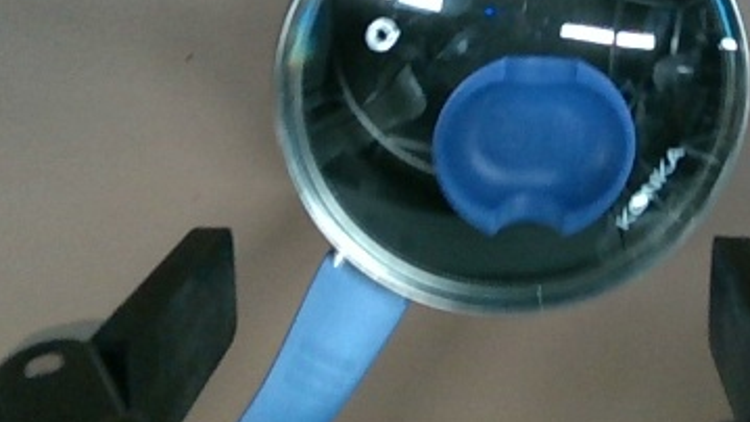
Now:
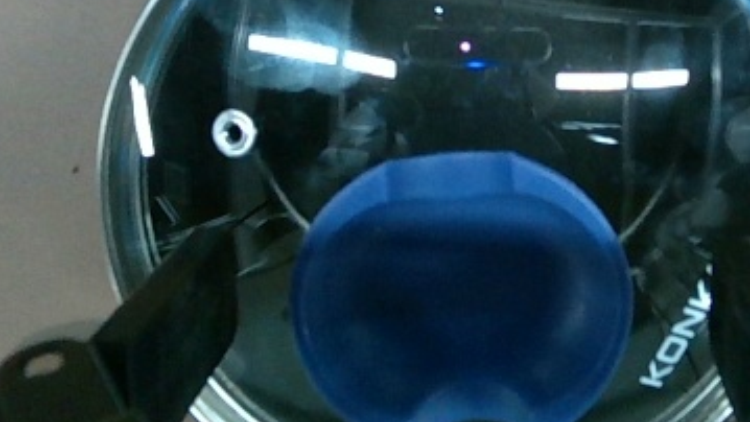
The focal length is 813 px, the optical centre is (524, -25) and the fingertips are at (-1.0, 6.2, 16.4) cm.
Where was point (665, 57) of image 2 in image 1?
[641, 25]
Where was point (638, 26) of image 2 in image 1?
[624, 0]
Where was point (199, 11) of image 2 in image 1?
out of view
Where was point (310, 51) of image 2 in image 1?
out of view
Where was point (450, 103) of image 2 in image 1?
[509, 34]
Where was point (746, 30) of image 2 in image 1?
[708, 12]
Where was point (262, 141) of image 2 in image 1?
[399, 42]
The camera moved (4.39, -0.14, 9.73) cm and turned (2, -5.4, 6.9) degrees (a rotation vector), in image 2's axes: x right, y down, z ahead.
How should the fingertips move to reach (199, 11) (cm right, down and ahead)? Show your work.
In image 1: out of view, so can't triangulate
Depth ≈ 18.5 cm
Right of the camera = (x − centre x) × depth / focal length = (199 − 524) × 18.5 / 813 = -7.4 cm
Down from the camera = (y − centre y) × depth / focal length = (11 − (-25)) × 18.5 / 813 = 0.8 cm
From the fingertips = (right, down, depth) − fingertips = (-7.4, 0.8, 18.5) − (-1.0, 6.2, 16.4) = (-6.4, -5.4, 2.1) cm
Between the fingers? no
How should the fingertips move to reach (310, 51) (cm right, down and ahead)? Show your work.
In image 1: out of view, so can't triangulate
Depth ≈ 18.7 cm
Right of the camera = (x − centre x) × depth / focal length = (310 − 524) × 18.7 / 813 = -4.9 cm
Down from the camera = (y − centre y) × depth / focal length = (51 − (-25)) × 18.7 / 813 = 1.7 cm
From the fingertips = (right, down, depth) − fingertips = (-4.9, 1.7, 18.7) − (-1.0, 6.2, 16.4) = (-3.9, -4.5, 2.3) cm
Between the fingers? no
